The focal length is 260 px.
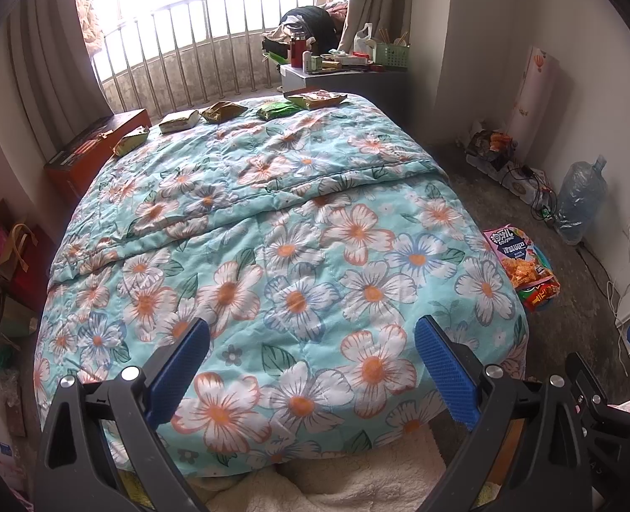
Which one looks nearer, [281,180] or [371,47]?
[281,180]

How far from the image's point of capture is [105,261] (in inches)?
9.36

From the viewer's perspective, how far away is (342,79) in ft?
3.120

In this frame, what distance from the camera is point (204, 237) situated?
0.260m

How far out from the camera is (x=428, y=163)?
1.046 ft

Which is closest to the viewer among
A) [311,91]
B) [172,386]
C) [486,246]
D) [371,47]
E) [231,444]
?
[172,386]

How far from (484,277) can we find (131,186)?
471mm

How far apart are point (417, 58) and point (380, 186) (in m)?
1.276

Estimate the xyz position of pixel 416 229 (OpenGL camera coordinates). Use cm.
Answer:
(10.7, 2.7, -25.9)

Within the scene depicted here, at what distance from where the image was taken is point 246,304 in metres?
0.213

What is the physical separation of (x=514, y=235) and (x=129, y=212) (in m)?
0.852

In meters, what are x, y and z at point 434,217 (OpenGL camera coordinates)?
(0.134, 0.043, -0.266)

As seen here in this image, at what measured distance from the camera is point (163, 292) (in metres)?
0.219

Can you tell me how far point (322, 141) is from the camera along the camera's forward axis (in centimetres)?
35.3

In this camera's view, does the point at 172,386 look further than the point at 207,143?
No

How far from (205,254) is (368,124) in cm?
32.8

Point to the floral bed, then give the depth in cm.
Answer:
[269,241], 25.6 cm

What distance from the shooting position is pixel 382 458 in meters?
0.166
